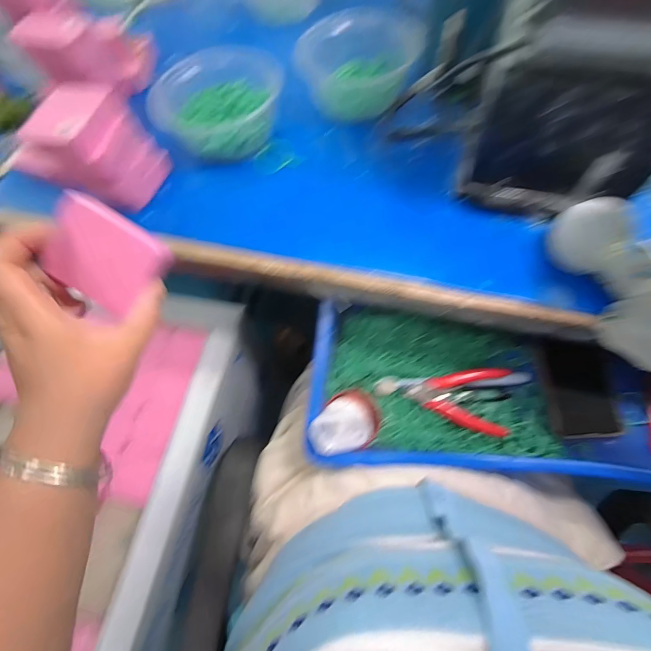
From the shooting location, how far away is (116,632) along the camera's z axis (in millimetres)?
346

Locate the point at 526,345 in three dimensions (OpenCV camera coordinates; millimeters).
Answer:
(250, 24, 408)

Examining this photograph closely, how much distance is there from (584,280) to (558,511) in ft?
0.818

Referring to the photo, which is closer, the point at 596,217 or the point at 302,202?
the point at 596,217

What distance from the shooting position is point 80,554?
23.5cm

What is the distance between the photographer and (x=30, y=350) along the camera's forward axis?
193 millimetres

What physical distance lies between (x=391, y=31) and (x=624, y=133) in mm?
281

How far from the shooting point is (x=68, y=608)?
0.753 feet

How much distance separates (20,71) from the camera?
491 millimetres

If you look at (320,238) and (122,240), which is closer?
(122,240)

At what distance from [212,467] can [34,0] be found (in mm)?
559

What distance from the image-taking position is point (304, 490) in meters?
0.363

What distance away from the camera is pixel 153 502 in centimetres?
39.7

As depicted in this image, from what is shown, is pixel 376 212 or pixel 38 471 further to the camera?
pixel 376 212

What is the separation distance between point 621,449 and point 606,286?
217 mm

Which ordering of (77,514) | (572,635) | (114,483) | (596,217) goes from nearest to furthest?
(572,635) → (77,514) → (596,217) → (114,483)

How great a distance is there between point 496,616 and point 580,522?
0.937 feet

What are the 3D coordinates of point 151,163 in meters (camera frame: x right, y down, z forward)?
(-0.194, -0.180, 0.376)

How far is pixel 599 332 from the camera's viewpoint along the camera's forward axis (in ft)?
0.928

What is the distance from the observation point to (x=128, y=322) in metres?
0.218

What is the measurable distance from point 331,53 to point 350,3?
0.556ft

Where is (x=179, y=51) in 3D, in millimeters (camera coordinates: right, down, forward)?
(-215, -404, 499)

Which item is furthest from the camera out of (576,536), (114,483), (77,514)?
(114,483)
